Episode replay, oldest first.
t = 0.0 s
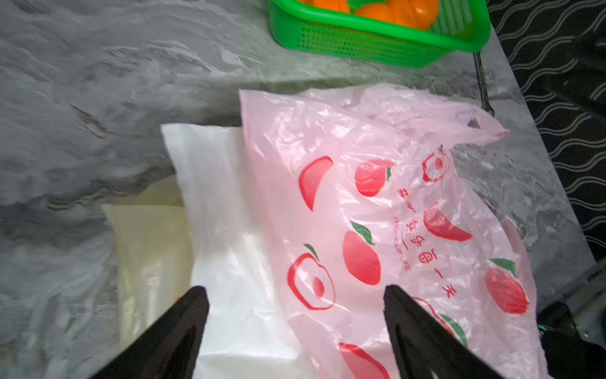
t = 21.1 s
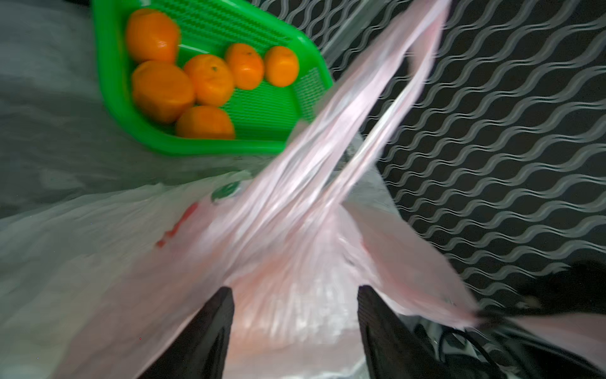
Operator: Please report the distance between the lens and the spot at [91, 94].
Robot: ~10.8 inches.
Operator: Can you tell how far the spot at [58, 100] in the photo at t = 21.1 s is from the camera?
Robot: ~9.9 inches.
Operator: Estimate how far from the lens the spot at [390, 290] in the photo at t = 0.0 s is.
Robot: ~3.6 inches.
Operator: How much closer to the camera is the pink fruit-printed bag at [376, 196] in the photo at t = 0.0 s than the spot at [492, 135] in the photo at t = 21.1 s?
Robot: 10.6 inches.
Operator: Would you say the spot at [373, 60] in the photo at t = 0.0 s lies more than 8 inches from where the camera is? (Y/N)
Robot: Y.
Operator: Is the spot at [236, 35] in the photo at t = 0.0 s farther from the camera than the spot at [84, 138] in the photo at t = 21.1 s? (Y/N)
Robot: Y.
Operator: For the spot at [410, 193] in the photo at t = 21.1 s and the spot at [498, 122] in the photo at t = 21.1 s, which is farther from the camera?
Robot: The spot at [410, 193] in the photo at t = 21.1 s.
